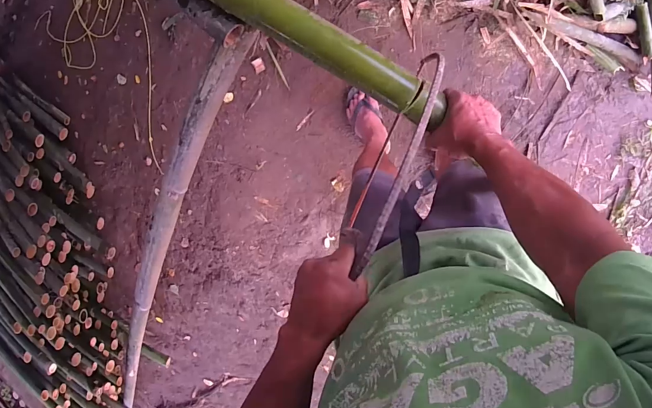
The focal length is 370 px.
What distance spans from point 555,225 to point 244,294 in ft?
4.562

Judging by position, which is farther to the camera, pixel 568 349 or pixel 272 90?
pixel 272 90

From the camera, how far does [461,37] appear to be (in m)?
0.958

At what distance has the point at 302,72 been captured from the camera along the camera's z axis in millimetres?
1144

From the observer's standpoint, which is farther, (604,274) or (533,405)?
(604,274)

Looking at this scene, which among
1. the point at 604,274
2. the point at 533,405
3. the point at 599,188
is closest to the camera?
the point at 533,405

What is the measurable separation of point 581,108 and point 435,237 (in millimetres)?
910

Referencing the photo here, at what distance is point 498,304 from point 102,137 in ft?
5.518

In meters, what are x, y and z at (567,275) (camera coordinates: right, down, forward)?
(0.215, 0.072, 0.277)

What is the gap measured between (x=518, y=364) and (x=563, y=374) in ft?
0.101

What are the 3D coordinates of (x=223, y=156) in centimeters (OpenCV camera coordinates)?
(-38.5, -16.3, 131.0)

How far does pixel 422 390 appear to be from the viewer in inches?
8.01

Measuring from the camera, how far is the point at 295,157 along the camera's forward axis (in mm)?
1273

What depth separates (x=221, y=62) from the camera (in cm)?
54.3

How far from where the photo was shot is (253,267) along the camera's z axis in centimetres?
143.5

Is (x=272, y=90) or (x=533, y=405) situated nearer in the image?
(x=533, y=405)

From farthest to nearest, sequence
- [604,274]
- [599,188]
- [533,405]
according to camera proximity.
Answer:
[599,188] > [604,274] > [533,405]

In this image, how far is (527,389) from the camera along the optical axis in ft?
0.555

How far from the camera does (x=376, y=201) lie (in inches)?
39.72

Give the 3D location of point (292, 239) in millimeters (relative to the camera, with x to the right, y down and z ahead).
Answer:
(-127, 131, 1371)

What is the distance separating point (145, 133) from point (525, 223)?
4.606ft

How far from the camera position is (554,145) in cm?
103.8

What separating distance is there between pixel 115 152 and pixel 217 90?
1.151 meters
